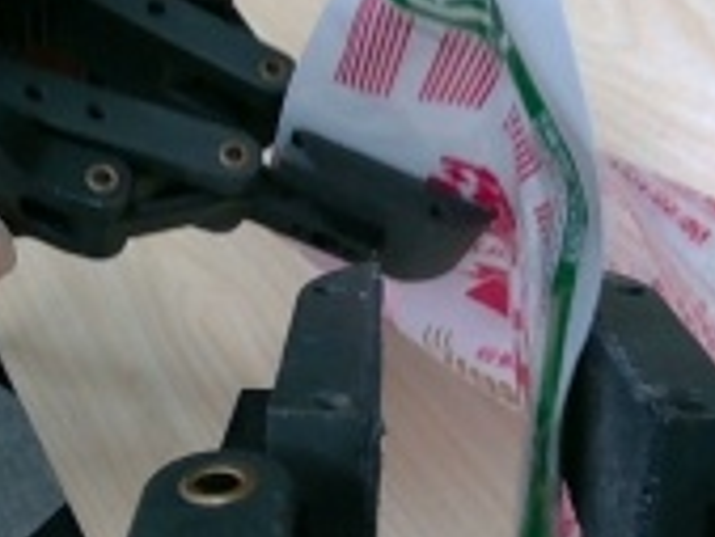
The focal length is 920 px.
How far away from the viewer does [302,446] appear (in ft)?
0.25

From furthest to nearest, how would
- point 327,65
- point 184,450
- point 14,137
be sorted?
point 184,450 → point 327,65 → point 14,137

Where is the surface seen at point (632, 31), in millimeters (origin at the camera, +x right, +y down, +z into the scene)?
(90, -77, 298)

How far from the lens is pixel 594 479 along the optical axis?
0.09 metres

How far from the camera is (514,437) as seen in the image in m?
0.25

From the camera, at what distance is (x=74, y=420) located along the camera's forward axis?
1.024ft

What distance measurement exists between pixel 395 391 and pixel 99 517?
0.10 m

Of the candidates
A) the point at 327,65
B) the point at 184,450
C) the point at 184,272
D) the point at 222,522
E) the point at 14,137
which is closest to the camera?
the point at 222,522

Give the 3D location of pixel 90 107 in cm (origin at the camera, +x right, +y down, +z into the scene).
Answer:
(-4.5, -2.7, 15.7)

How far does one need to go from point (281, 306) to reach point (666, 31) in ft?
0.50

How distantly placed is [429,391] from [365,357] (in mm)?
183

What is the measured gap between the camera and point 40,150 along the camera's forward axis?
0.485ft

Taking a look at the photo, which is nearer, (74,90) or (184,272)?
(74,90)

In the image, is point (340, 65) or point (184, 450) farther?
point (184, 450)

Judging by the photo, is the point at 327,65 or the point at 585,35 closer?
the point at 327,65

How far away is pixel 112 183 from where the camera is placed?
0.15 m

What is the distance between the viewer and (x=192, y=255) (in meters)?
0.33

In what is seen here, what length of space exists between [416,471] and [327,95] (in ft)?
0.40

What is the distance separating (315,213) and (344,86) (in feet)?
0.10

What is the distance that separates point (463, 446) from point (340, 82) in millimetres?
123

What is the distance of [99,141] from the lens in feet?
0.50

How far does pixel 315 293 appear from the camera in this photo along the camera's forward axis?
10.2 cm

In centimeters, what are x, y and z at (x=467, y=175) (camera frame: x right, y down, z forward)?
(2.2, -1.8, 17.9)
